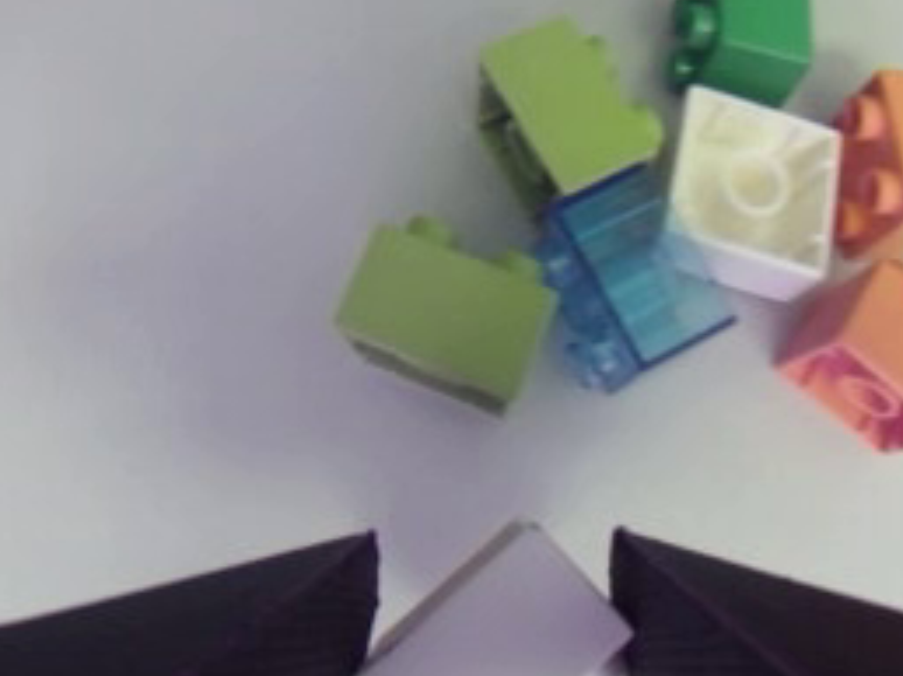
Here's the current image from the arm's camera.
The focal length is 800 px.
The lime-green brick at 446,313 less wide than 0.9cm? no
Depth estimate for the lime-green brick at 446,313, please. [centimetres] around 12.5cm
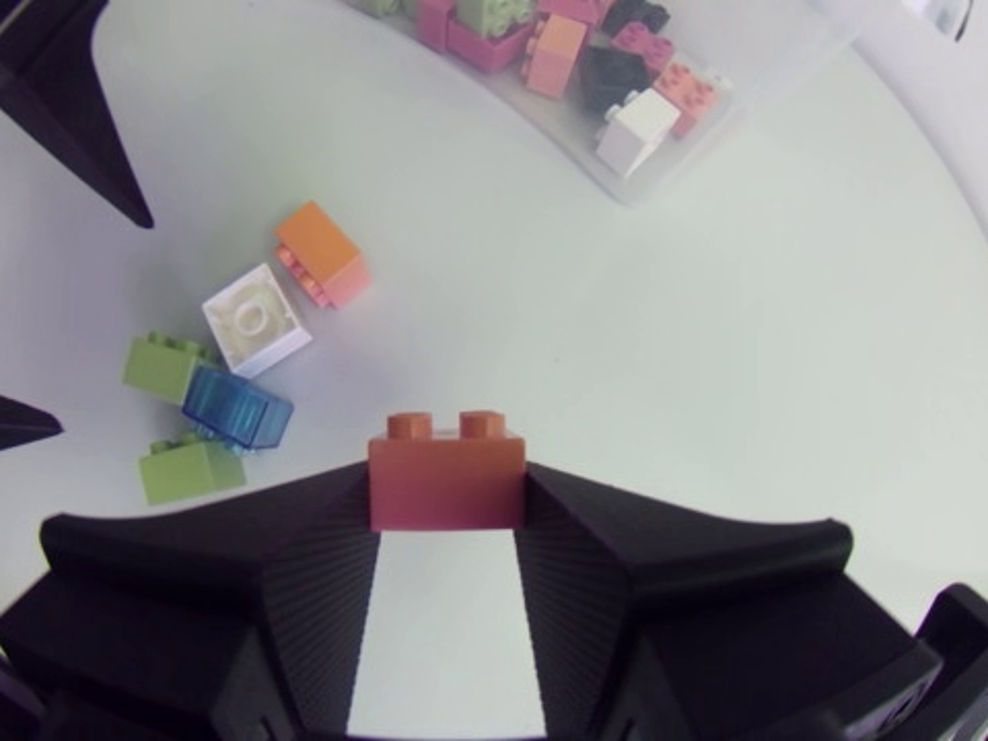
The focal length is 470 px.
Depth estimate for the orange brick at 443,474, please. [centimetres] around 9.2cm
